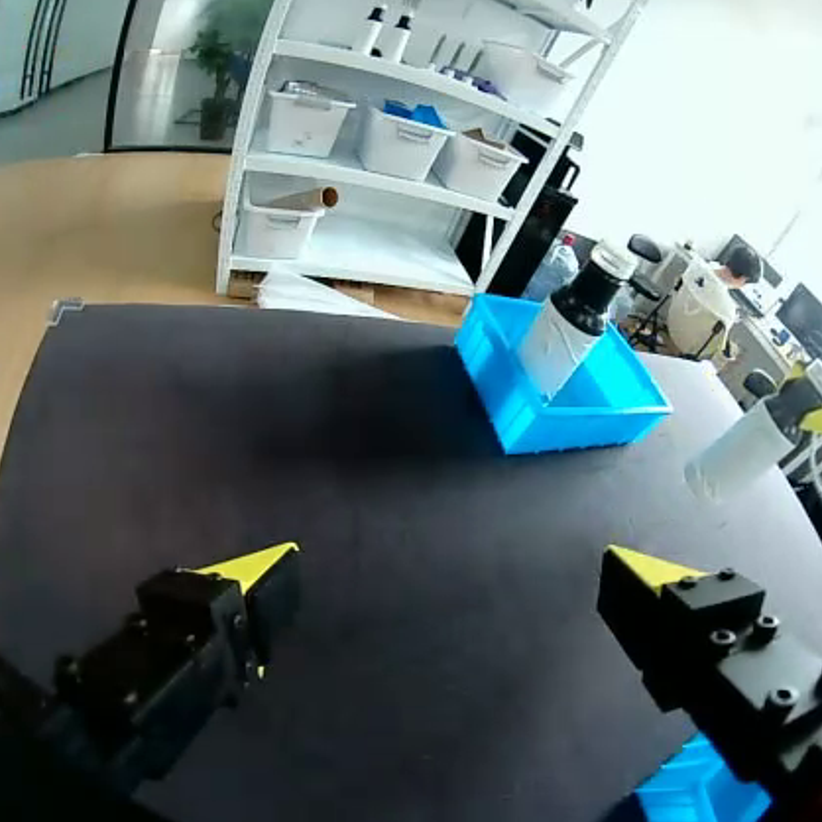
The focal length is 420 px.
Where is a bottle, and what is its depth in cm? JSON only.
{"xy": [573, 321], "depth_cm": 36.2}
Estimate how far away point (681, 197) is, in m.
2.130
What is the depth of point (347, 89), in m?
1.311
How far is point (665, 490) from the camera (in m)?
0.467
